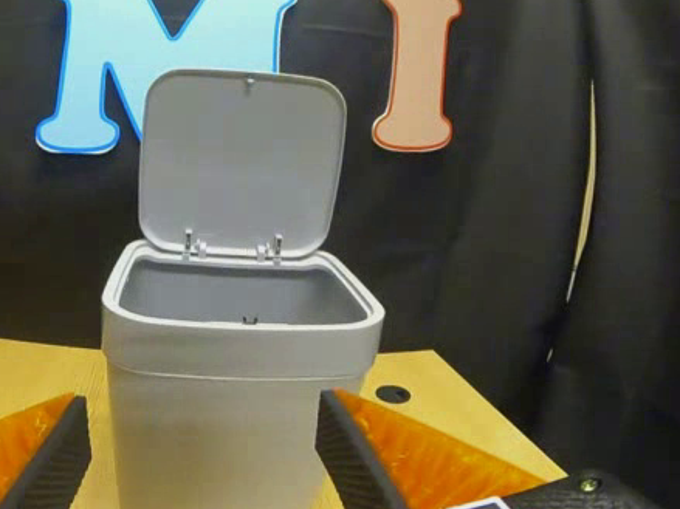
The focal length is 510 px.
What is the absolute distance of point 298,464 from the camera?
36.3cm

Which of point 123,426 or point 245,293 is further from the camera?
point 245,293

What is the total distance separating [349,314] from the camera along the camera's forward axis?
1.316ft

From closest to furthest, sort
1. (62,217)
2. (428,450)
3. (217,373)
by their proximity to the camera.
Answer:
(428,450)
(217,373)
(62,217)

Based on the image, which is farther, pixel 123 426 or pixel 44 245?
pixel 44 245

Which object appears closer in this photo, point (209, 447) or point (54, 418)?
point (54, 418)

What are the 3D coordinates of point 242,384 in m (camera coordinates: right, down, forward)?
(-0.061, 0.100, 0.315)

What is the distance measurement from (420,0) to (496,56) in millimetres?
173

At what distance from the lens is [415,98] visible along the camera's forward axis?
724mm

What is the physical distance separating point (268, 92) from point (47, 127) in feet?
1.108

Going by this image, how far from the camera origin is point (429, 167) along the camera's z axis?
781 millimetres

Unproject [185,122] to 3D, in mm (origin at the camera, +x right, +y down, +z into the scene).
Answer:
(-138, -135, 413)

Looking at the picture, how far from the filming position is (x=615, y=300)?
2.515 feet

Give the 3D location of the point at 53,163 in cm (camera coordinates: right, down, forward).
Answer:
(-38.2, -13.5, 56.6)

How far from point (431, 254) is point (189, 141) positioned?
0.529m

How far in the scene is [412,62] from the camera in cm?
70.1

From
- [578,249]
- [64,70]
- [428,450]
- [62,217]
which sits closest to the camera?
[428,450]

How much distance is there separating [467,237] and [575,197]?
0.224 m

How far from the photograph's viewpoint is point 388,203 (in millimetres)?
779

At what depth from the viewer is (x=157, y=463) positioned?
0.331 metres

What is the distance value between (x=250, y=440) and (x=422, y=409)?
0.438m

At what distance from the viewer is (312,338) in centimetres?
31.3

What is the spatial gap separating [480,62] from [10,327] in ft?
3.013
